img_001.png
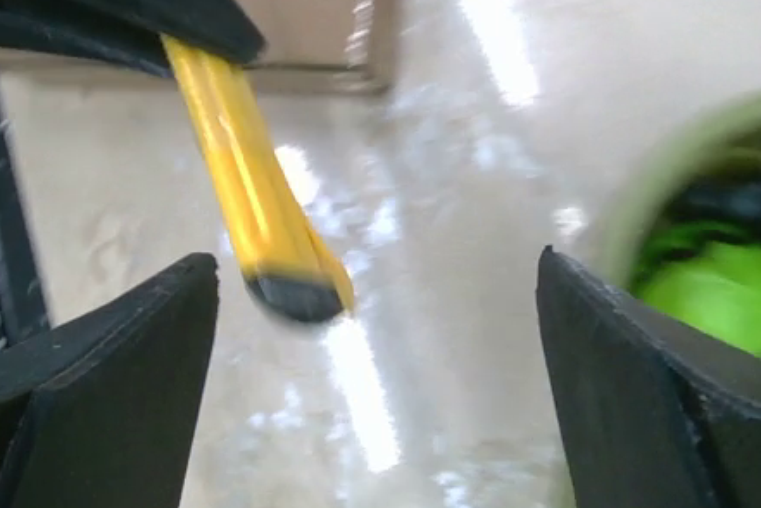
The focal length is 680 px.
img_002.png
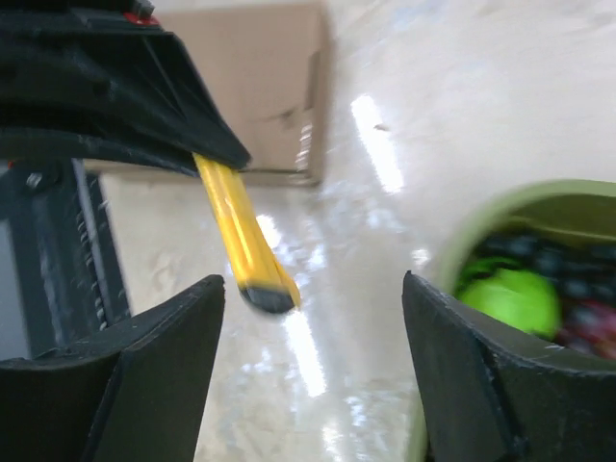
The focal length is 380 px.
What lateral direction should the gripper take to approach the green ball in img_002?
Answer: right
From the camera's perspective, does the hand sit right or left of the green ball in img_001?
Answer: left
